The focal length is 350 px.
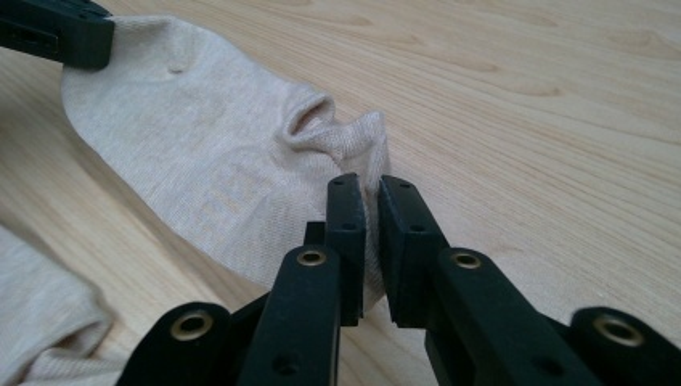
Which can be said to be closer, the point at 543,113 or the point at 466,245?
the point at 466,245

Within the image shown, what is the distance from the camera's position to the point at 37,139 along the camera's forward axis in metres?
0.183

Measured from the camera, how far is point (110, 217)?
0.498 ft

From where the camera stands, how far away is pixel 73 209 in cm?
15.5

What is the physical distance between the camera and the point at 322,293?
0.061m

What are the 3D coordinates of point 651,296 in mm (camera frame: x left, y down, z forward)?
(-107, 36, 119)

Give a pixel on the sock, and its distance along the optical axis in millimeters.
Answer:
(199, 153), 140 millimeters

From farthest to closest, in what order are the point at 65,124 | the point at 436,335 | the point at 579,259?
the point at 65,124
the point at 579,259
the point at 436,335

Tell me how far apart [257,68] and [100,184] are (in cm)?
9.2

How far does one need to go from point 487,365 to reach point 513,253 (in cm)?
9.2

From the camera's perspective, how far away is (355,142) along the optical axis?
0.391 ft

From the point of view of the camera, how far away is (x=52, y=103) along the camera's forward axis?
0.198 meters

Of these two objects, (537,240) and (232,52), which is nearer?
(537,240)

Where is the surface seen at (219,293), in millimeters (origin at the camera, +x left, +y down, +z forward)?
(45, 37, 129)

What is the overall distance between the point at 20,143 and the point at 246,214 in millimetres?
157

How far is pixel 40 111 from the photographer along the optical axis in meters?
0.195

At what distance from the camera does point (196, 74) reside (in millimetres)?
164
